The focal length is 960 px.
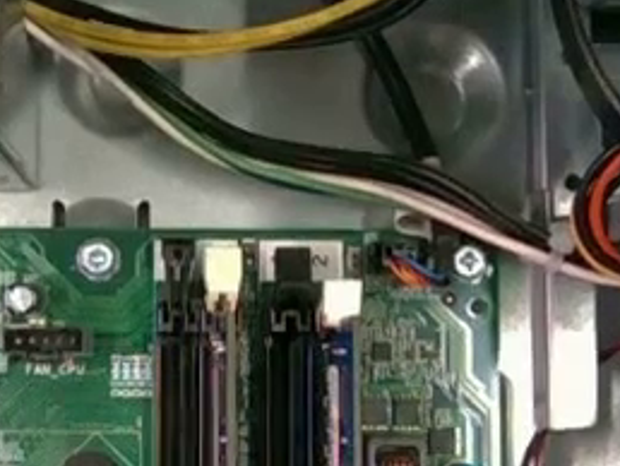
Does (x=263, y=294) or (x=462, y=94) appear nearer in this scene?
(x=263, y=294)

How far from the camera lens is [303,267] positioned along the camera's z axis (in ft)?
0.558

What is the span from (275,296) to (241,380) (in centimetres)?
2.0

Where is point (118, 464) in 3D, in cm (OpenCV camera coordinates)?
(-3.7, 4.5, 17.8)

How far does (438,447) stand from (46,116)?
0.338ft

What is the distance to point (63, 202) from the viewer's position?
0.193 m

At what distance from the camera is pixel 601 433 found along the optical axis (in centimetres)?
20.7

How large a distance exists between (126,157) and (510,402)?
0.093m

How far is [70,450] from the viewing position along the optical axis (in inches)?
6.98

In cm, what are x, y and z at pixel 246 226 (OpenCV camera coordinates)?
(-1.3, -0.1, 19.5)

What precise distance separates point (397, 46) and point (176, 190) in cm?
5.6

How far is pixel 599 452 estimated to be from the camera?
0.206 metres

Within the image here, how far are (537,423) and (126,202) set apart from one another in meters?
0.095

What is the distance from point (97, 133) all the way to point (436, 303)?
7.7 cm

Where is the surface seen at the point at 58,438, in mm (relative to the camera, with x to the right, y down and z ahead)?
(-48, 40, 177)

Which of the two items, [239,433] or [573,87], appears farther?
[573,87]

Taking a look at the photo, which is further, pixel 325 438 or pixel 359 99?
pixel 359 99

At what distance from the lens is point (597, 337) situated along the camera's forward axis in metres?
0.209

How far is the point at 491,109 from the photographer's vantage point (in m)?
0.208

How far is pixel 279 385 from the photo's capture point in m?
0.176

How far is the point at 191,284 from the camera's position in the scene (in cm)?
17.9
